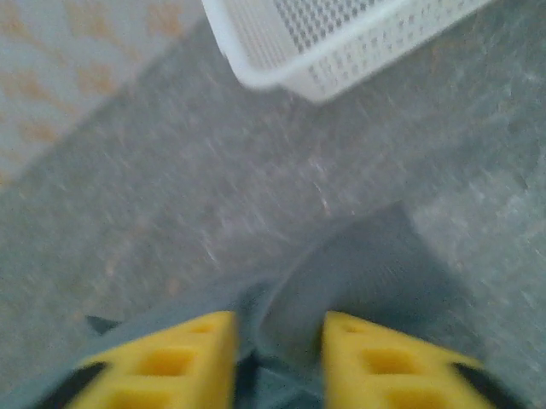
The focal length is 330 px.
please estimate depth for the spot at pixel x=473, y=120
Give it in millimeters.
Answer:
275 millimetres
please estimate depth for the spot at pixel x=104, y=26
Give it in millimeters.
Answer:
441 millimetres
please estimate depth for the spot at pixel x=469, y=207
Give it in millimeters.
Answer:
259 millimetres
